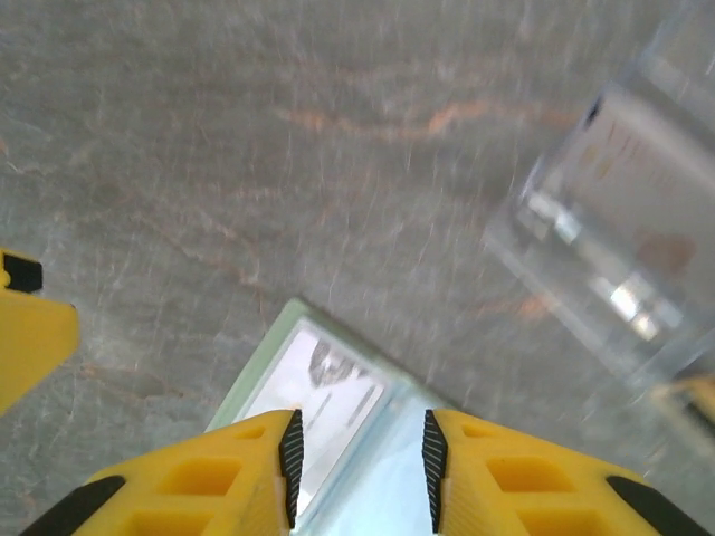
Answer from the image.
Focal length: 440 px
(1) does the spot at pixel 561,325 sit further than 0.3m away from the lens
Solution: no
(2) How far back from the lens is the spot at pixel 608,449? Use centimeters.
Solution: 20.5cm
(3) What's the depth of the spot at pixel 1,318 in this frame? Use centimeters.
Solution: 11.1cm
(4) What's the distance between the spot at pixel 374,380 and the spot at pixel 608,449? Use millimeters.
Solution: 115mm
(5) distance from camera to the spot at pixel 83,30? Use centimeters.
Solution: 30.9cm
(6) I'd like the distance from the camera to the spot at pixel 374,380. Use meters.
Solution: 0.224m
